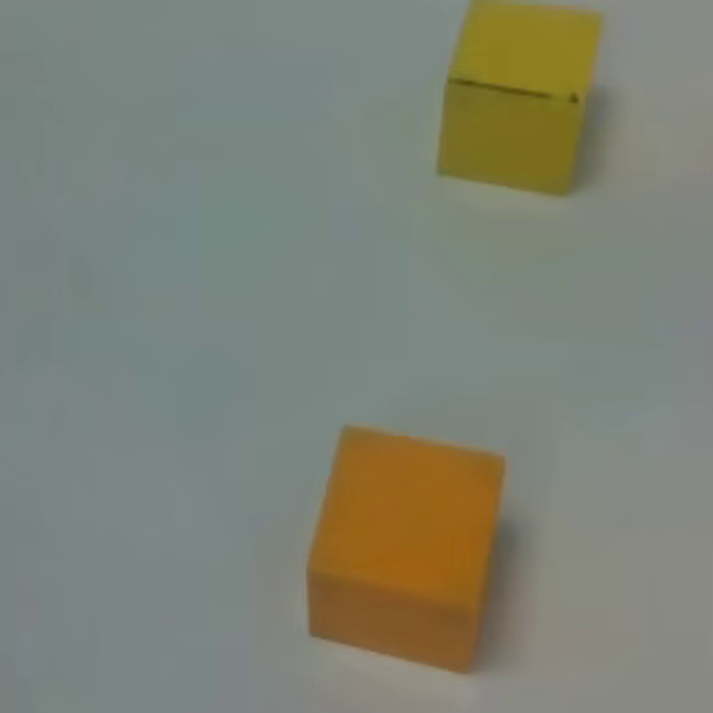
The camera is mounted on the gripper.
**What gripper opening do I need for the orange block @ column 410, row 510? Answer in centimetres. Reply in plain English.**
I'd estimate 4.0 centimetres.

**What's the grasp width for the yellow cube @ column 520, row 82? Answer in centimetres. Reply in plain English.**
That'd be about 3.9 centimetres.

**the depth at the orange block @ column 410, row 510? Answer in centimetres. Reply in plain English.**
It's roughly 35.3 centimetres from the lens.

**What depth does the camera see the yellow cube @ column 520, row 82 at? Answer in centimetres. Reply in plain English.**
Roughly 43.4 centimetres from the viewpoint.

